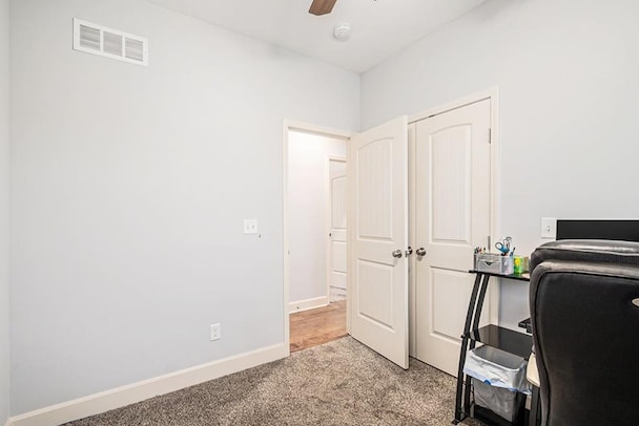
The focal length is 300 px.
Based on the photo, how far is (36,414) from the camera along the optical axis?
1722 millimetres

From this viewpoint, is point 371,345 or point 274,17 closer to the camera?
point 274,17

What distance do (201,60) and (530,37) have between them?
2.26 meters

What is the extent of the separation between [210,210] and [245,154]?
1.77ft

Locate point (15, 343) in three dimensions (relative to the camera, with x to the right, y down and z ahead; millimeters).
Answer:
(-1714, 738, 1686)

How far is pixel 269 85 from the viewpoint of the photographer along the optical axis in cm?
261

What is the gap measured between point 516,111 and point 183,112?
2.30 meters

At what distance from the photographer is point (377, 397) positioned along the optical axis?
202 cm

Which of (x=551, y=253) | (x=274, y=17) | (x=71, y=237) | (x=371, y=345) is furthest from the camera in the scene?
(x=371, y=345)

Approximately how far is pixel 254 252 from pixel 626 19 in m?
2.67

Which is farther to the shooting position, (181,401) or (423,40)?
(423,40)

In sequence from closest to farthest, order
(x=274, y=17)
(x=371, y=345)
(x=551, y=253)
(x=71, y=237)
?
1. (x=551, y=253)
2. (x=71, y=237)
3. (x=274, y=17)
4. (x=371, y=345)

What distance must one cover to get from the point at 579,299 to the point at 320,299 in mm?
3771

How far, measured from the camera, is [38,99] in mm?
1768

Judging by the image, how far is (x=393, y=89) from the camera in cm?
282

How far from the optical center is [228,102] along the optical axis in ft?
7.94

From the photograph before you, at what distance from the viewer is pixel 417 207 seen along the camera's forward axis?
256cm

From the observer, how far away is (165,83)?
85.1 inches

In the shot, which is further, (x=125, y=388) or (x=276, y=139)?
(x=276, y=139)

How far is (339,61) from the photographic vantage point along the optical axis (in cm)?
294

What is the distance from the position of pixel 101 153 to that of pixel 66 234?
543mm

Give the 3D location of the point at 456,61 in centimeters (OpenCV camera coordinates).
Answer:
(104, -115, 230)

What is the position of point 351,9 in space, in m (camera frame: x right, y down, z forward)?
(0.23, -1.47, 2.20)
